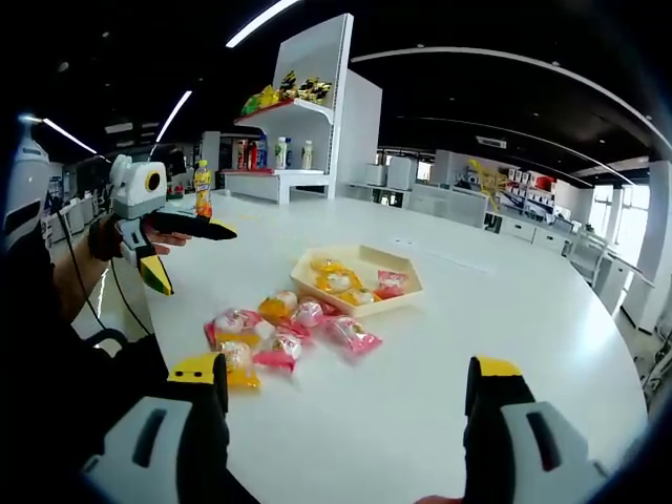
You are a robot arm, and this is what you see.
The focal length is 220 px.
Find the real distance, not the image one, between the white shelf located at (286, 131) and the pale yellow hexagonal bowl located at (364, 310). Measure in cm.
137.3 centimeters.
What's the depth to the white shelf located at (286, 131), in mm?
1253 millimeters.
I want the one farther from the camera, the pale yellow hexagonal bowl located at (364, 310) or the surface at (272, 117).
The surface at (272, 117).
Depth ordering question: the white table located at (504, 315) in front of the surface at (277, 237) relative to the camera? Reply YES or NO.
YES.
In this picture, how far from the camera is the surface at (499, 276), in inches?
17.6 inches.
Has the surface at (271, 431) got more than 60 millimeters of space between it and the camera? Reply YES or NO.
YES.
